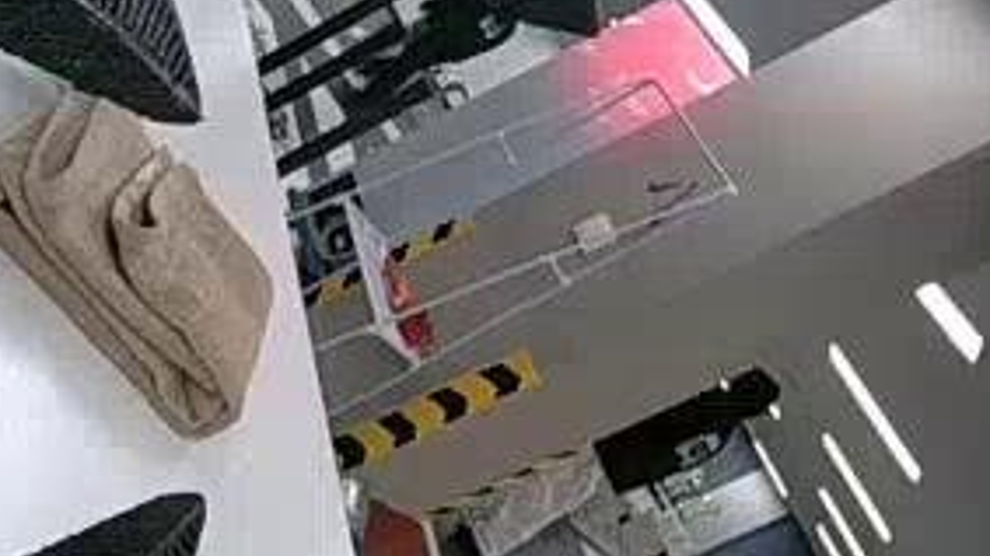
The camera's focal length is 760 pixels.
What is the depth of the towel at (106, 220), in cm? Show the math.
Physical size ≈ 20.5 cm
Opposite edges: (22, 134), (252, 369)
Apparent size = √((252 − 22)² + (369 − 134)²) = 329 px
Depth = focal length × physical size / apparent size = 760 × 20.5 / 329 = 47.4 cm
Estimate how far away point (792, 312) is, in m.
2.69
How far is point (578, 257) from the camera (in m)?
2.53
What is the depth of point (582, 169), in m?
2.70
